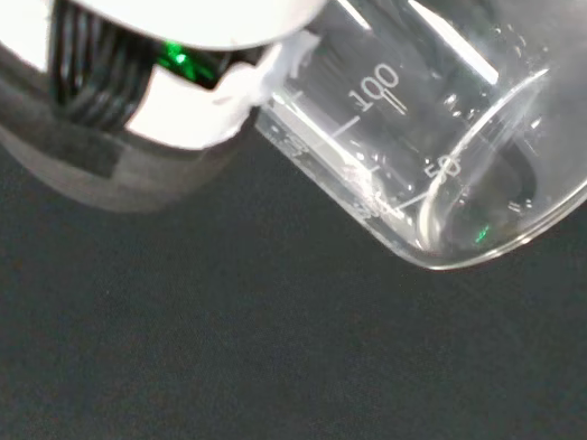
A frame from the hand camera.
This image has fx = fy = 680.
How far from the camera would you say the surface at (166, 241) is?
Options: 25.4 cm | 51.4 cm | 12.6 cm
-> 25.4 cm
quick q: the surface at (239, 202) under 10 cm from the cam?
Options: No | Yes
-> No
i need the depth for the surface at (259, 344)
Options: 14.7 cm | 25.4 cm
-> 25.4 cm
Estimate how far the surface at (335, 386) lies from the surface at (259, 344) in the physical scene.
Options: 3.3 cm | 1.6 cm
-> 3.3 cm
